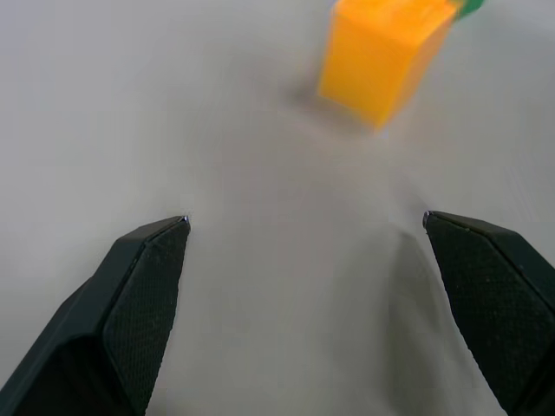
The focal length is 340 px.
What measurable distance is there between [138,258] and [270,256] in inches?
1.60

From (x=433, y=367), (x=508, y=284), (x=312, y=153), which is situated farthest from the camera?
(x=312, y=153)

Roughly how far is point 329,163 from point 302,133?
0.055 feet

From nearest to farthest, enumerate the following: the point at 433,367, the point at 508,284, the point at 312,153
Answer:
the point at 508,284 → the point at 433,367 → the point at 312,153

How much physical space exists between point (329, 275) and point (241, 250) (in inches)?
1.04

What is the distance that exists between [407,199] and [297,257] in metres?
0.043

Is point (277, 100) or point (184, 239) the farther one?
point (277, 100)

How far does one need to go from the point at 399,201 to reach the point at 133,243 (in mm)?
82

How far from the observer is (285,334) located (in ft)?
0.289

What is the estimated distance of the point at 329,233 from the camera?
0.345 ft

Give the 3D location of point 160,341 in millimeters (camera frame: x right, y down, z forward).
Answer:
(-25, 29, 74)

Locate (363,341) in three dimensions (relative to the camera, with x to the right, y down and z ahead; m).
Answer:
(0.022, 0.035, 0.089)

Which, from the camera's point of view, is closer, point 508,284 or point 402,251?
point 508,284

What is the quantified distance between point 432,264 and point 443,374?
31mm

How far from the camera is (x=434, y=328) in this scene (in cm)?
9.3

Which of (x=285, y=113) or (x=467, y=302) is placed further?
(x=285, y=113)

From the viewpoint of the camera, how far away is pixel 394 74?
0.369 ft

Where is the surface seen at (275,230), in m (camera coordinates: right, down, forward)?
(-0.001, 0.007, 0.105)

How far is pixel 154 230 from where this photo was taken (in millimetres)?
82

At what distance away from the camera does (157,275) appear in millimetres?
75

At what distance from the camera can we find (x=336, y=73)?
12.6 cm

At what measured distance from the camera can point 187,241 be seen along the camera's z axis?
0.328 feet

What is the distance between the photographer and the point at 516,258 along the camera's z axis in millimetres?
65
